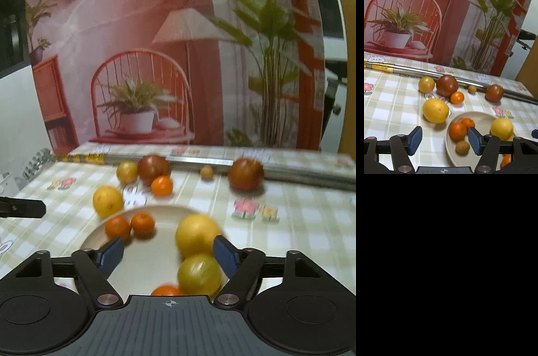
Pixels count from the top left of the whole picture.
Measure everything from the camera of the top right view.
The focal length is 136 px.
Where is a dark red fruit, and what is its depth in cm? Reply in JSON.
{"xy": [447, 85], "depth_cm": 35.1}
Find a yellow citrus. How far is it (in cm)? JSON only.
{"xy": [436, 110], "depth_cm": 26.4}
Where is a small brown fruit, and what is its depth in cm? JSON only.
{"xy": [462, 147], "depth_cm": 23.5}
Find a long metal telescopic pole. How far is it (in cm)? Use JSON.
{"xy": [411, 70], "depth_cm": 39.9}
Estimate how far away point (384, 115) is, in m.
0.27
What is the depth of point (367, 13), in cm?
47.2
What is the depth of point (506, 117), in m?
0.38
